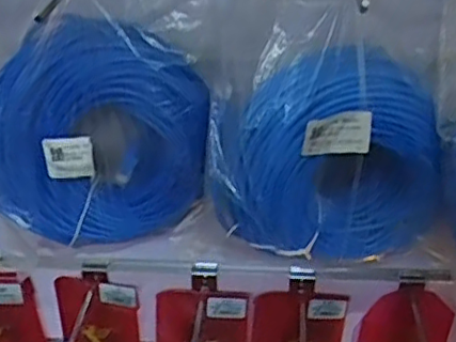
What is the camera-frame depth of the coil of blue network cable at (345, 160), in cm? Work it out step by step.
Edge pixels: (209, 153), (439, 153)
Real size across the line of sight ≈ 16.5 cm
Size in the image = 439 − 209 = 230 px
Focal length ≈ 690 px
Depth = focal length × real size / size in the image = 690 × 16.5 / 230 = 49.5 cm
